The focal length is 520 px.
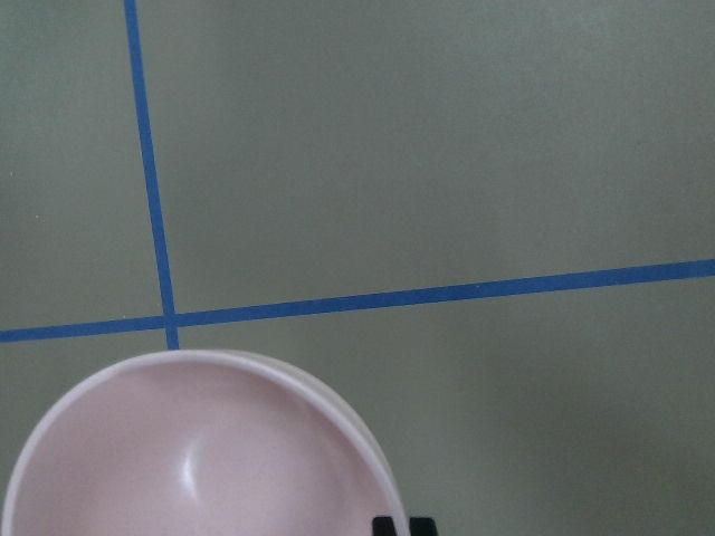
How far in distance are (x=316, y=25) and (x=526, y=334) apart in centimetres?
25.5

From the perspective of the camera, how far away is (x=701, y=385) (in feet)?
1.02

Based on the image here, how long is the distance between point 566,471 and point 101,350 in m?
0.35

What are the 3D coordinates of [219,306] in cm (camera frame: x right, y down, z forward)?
(-10.3, 3.0, 38.3)

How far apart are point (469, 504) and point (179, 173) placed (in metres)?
0.31

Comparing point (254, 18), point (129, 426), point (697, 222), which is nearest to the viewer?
point (129, 426)

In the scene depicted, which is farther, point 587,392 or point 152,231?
point 152,231

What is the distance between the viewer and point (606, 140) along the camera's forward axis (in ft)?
1.05

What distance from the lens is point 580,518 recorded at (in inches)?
12.96

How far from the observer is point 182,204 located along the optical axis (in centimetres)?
38.8

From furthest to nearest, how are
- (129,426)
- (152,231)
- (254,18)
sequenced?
(152,231) → (254,18) → (129,426)

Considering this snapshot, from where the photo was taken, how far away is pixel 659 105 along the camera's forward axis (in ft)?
1.02

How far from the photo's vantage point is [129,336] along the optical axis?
402 millimetres

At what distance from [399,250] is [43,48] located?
13.06 inches

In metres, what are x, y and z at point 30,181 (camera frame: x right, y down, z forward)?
(-0.267, -0.069, 0.419)

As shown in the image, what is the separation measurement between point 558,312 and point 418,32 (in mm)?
205

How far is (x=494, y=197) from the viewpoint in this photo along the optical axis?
0.34m

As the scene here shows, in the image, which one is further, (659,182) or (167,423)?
(659,182)

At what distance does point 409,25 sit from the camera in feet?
1.13

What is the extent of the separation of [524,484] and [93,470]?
0.26 meters

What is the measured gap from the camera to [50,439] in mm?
175

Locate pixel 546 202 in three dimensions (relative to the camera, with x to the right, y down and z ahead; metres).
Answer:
(0.120, -0.040, 0.328)

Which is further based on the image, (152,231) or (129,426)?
(152,231)
